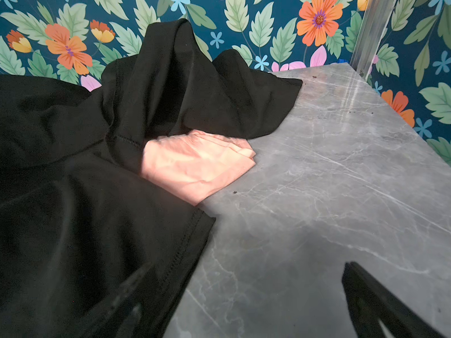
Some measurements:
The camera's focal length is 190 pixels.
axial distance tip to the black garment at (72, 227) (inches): 2.3
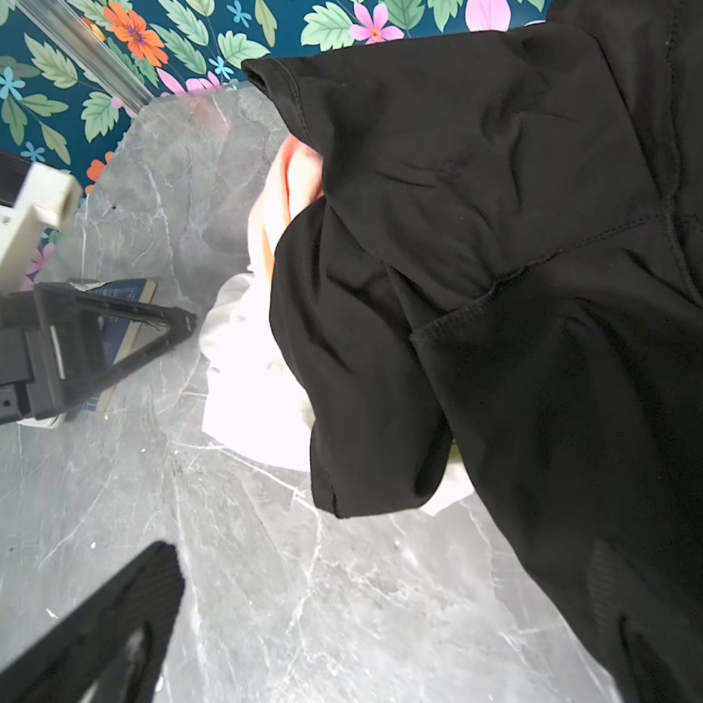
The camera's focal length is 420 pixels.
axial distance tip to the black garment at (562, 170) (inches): 6.6
